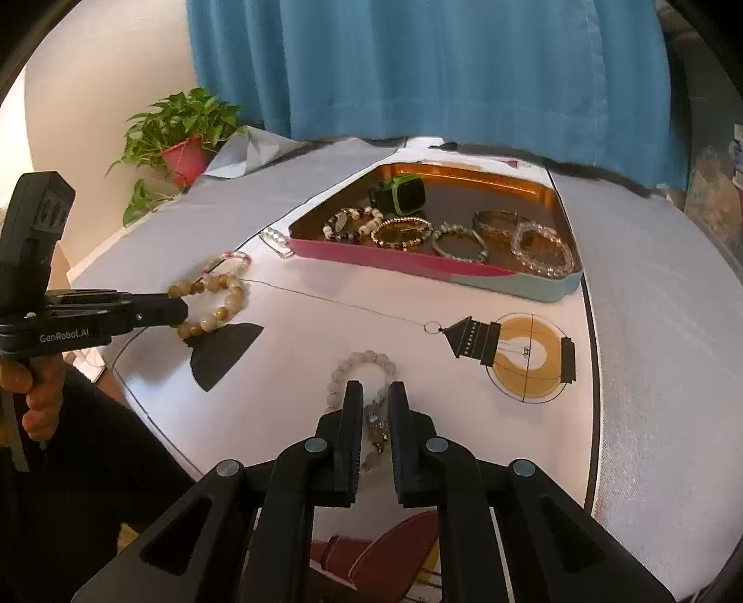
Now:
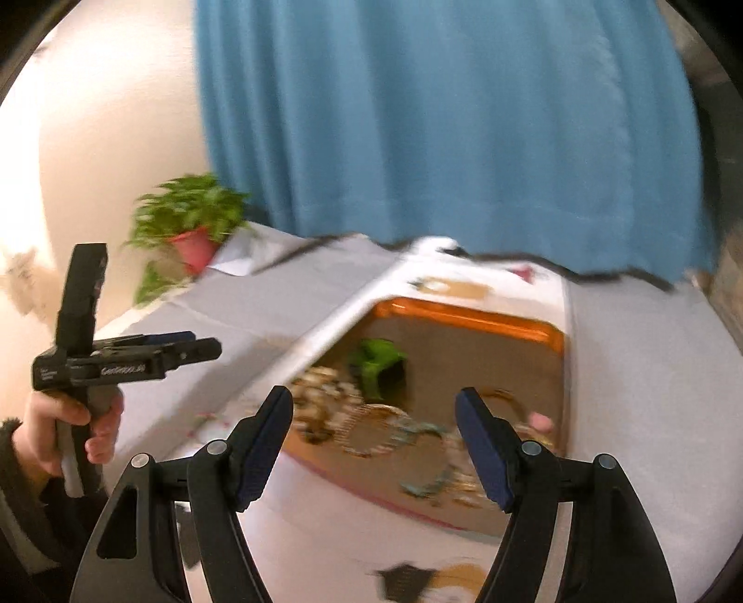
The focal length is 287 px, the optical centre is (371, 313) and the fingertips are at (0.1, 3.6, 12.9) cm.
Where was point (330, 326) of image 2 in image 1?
[338, 184]
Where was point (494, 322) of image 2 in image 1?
[491, 182]
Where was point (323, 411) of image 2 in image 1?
[352, 224]
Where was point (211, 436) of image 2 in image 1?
[231, 268]
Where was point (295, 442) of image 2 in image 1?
[327, 248]
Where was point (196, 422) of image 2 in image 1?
[213, 264]
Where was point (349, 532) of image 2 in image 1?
[401, 301]
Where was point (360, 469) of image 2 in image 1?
[398, 255]
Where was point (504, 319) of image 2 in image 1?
[500, 179]
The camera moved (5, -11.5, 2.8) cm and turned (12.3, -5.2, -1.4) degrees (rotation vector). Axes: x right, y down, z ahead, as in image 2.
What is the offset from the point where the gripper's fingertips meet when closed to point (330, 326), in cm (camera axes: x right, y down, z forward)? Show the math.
Match in image 1: (338, 184)
Lens distortion: too large to triangulate
Depth ≈ 39.1 cm
Right of the camera = (x - centre x) · depth / focal length = (330 - 371) · 39.1 / 287 = -5.6 cm
Down from the camera = (y - centre y) · depth / focal length = (326 - 313) · 39.1 / 287 = 1.8 cm
Offset = (right, down, depth) - fingertips = (-5.6, 1.8, 39.1) - (0.1, 3.6, 12.9) = (-5.7, -1.8, 26.2) cm
If I closed now, would that point be between the fingertips? no
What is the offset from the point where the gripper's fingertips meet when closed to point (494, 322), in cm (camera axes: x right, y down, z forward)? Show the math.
Match in image 1: (491, 182)
Lens distortion: too large to triangulate
Depth ≈ 32.9 cm
Right of the camera ≈ 15.0 cm
Down from the camera ≈ 1.1 cm
Offset = (right, down, depth) - fingertips = (15.0, 1.1, 32.9) - (0.1, 3.6, 12.9) = (14.9, -2.5, 20.0) cm
If I closed now, would that point be between the fingertips? no
